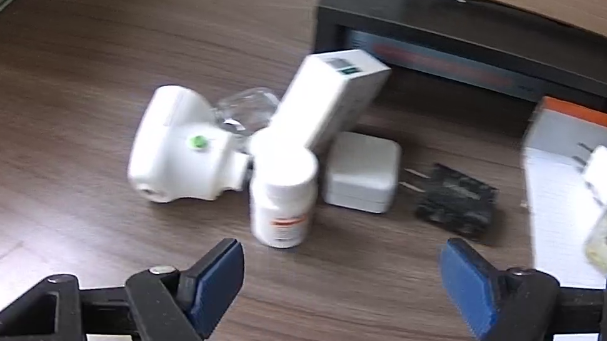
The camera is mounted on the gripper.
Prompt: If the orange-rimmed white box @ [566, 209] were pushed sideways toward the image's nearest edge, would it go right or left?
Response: right

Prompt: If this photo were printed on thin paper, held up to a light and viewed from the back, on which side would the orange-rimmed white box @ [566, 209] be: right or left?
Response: left

